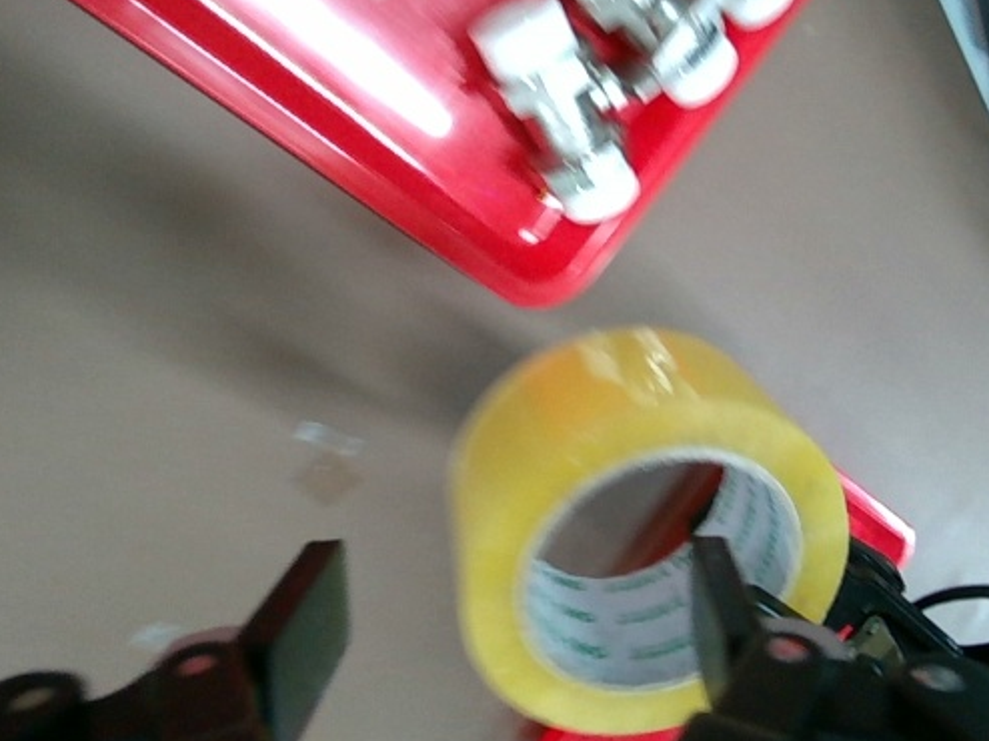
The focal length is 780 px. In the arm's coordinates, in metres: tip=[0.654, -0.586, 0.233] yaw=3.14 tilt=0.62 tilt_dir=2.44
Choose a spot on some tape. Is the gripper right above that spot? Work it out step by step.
Tape: at (587, 435)
Where the gripper would land: (292, 209)
Offset right in the picture ≈ 0.058 m
Offset up in the picture ≈ -0.037 m
Picture right, in the arm's axes = (cos(yaw), sin(yaw)) = (cos(3.14), sin(3.14)) = (-1.000, 0.002)
Picture up, in the arm's axes = (-sin(yaw), cos(yaw)) = (-0.002, -1.000)
Move = offset right × picture right + offset up × picture up = 0.058 × (-1.000, 0.002) + (-0.037) × (-0.002, -1.000) = (-0.058, 0.037) m
Target = tip + move = (0.654, -0.586) + (-0.058, 0.037) = (0.596, -0.549) m
Length of the move = √((-0.058)² + 0.037²) = 0.069 m
Lined up (within 0.02 m)? 0.069 ≥ 0.02, so no
